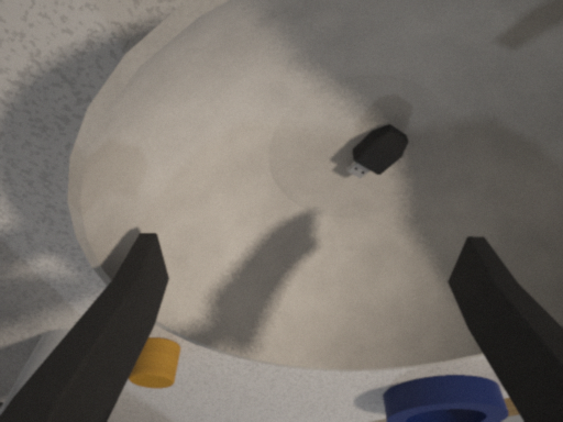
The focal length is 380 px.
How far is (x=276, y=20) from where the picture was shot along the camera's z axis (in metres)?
0.097

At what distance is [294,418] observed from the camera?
474 millimetres

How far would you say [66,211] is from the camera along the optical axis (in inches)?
7.34

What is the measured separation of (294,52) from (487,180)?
97 mm

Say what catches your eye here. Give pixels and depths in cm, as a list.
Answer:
- cylinder (156, 364): 28.3 cm
- bowl (284, 191): 16.9 cm
- plug (377, 151): 14.1 cm

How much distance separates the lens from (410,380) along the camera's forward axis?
0.363m

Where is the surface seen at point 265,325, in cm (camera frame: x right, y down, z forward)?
(-0.8, 5.6, 18.4)

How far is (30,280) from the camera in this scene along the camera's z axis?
23.6 cm

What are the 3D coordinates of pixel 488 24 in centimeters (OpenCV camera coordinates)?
(5.6, -5.0, 10.3)

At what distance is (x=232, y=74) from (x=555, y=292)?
0.148 meters

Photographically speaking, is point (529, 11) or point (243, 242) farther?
point (243, 242)

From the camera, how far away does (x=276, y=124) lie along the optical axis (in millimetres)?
142

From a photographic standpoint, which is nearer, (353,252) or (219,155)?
(219,155)

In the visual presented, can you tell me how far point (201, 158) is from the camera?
5.56 inches

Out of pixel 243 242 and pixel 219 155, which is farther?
pixel 243 242

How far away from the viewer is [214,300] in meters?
0.171

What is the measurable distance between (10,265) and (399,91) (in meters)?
0.232

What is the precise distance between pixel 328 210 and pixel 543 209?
0.280ft
